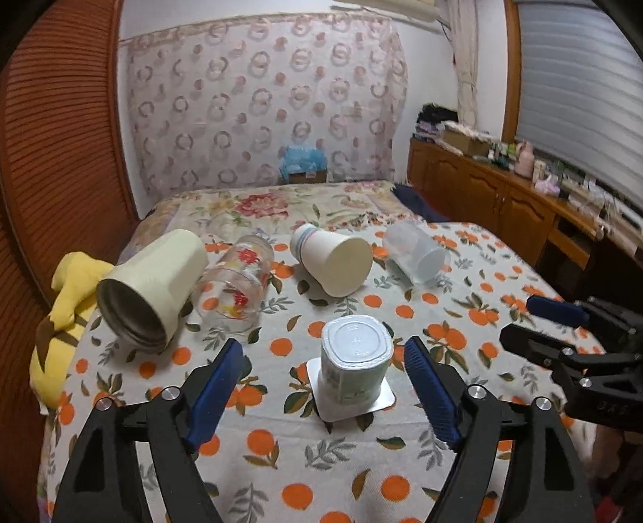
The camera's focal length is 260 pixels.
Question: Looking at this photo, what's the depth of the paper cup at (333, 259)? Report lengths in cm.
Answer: 25.5cm

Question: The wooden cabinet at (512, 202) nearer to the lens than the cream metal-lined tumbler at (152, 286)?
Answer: no

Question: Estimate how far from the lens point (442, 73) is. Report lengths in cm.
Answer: 171.9cm

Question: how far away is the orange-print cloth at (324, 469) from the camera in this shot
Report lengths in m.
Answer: 0.134m

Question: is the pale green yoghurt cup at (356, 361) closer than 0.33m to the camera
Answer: yes

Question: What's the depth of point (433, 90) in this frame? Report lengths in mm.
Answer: 1822mm

